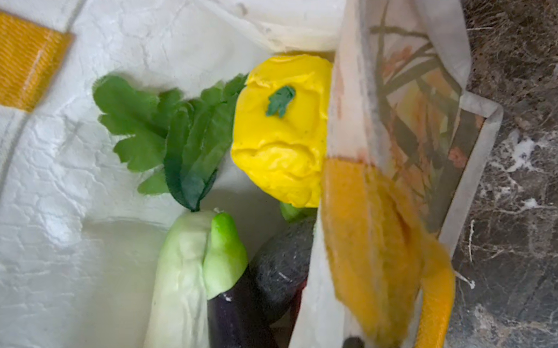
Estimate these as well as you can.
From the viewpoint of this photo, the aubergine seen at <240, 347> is 20.9 centimetres away.
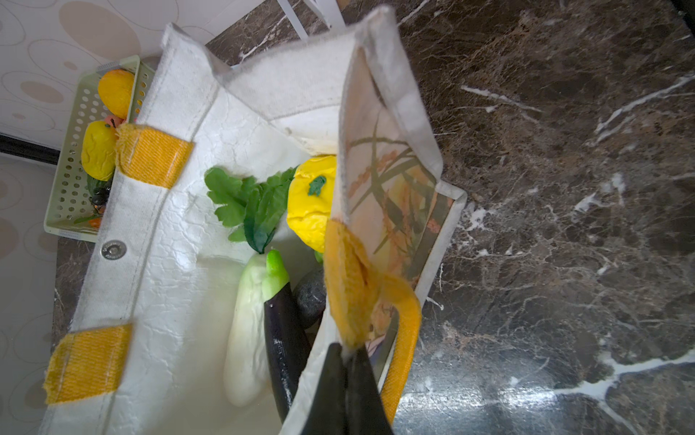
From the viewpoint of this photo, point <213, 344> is 22.4 centimetres away.
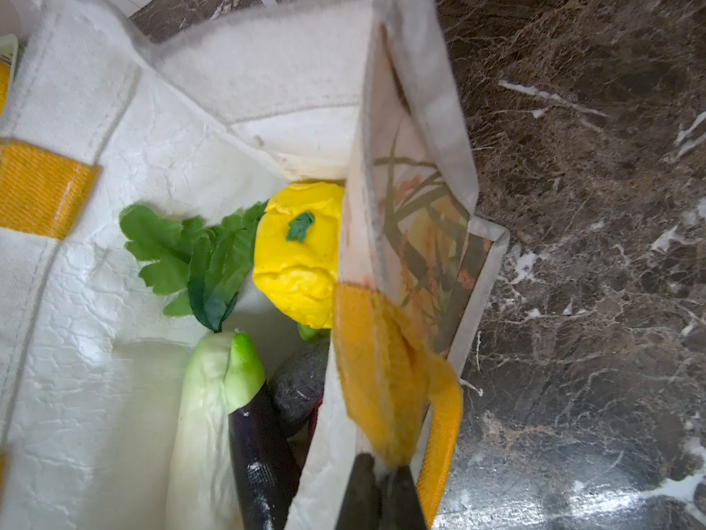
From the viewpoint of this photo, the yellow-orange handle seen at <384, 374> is 8.6 centimetres away.
